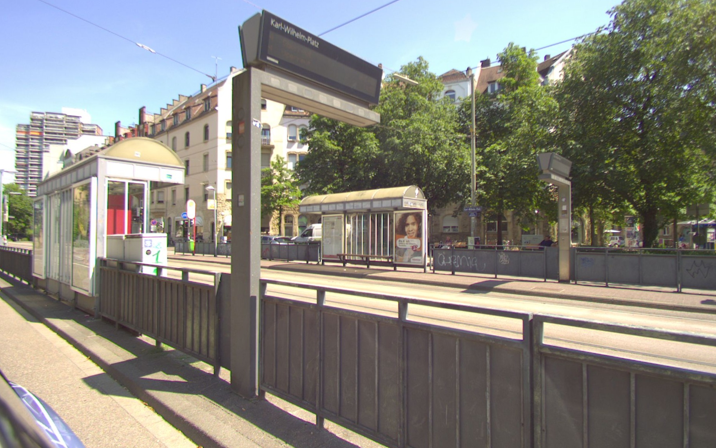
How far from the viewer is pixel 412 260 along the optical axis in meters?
13.6

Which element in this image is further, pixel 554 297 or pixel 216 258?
pixel 216 258

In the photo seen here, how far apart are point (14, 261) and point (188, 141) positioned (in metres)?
39.8

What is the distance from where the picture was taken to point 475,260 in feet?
39.9

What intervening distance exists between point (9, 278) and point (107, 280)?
10382 mm

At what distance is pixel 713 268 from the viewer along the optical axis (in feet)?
28.0

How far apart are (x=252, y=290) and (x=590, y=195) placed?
676 inches

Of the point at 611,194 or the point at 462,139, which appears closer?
the point at 611,194

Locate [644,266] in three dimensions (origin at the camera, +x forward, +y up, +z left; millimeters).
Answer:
(9333, -975, -6832)

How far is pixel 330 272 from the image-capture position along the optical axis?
13801 millimetres

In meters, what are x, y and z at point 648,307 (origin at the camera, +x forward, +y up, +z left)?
(7.70, -1.59, -5.71)

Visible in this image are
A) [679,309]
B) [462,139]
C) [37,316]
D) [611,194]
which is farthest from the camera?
[462,139]

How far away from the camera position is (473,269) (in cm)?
1224

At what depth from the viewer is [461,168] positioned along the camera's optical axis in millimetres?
24489

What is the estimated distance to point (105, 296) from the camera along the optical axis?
5.85 m

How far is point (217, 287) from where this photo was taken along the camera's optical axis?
36.6ft

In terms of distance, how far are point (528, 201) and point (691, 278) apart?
61.3 ft

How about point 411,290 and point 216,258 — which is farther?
point 216,258

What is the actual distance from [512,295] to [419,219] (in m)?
4.75

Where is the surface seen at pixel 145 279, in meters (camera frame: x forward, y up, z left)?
(4.84, -0.66, 2.63)

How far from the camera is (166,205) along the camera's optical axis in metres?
52.7

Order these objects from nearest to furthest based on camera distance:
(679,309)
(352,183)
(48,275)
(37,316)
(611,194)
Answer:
(37,316)
(679,309)
(48,275)
(611,194)
(352,183)

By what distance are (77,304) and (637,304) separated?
1061 centimetres
